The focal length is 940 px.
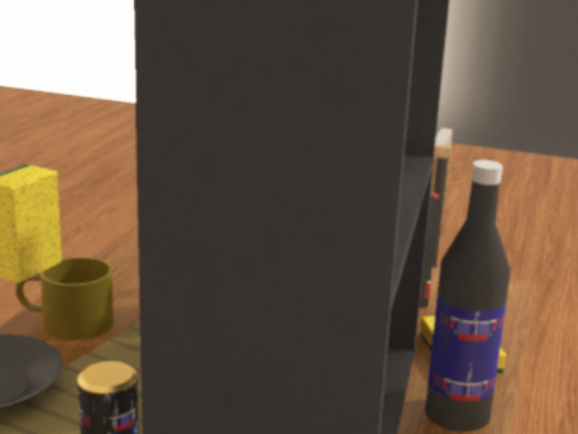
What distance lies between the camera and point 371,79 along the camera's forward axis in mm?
654

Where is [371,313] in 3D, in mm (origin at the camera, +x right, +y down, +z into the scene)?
(63, 74, 716)

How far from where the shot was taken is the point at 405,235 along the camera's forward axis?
844 mm

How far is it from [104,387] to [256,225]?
24.3cm

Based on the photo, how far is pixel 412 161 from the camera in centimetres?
106.0

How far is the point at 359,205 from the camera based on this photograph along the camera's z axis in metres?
0.69

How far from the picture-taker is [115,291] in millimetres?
1339

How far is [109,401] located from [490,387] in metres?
0.42

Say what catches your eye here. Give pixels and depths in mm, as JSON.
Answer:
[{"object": "sponge", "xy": [20, 223], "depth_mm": 900}, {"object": "bottle", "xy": [469, 313], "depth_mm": 981}]

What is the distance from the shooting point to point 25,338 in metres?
1.16

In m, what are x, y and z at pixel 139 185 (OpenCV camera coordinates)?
(-0.113, -0.024, 0.723)

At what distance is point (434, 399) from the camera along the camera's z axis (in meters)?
1.04

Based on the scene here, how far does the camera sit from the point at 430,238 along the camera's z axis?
4.209ft
